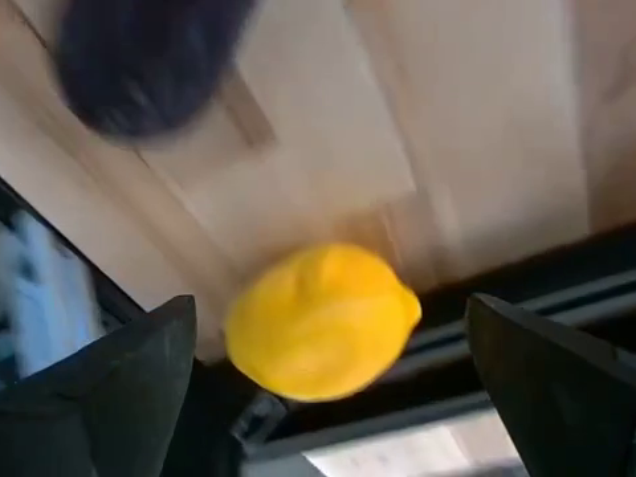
Question: What is the depth value of point (110, 85)? Report lengths in m. Reply in plain English.
Answer: Roughly 0.101 meters from the viewpoint.

Question: Find the depth of the yellow fruit at (323, 322). Report lengths in m. Reply in plain English.
Answer: Depth: 0.151 meters.

Question: Please determine whether point (31, 117) is closer to the camera than point (569, 281). Write 1 for yes and 0 for no.
Answer: 1

Question: Now find how far point (569, 281) is from the yellow fruit at (323, 322). Report lengths in m. Reply in plain English.
Answer: Somewhere around 0.098 meters.

Question: Give me the range from the camera to point (555, 20). Report lengths in m. Reply in plain English.
Answer: Point (555, 20) sits about 0.124 meters away.

Question: What is the distance between the camera and point (578, 400)? Report lengths in m. Reply in plain English.
Answer: It's roughly 0.072 meters from the lens.

Question: Work out how far point (243, 333) is from point (555, 20). Report lengths in m. Reply in plain English.
Answer: About 0.142 meters apart.

Question: Range to point (243, 333)? Report lengths in m. Reply in plain English.
Answer: That's 0.162 meters.

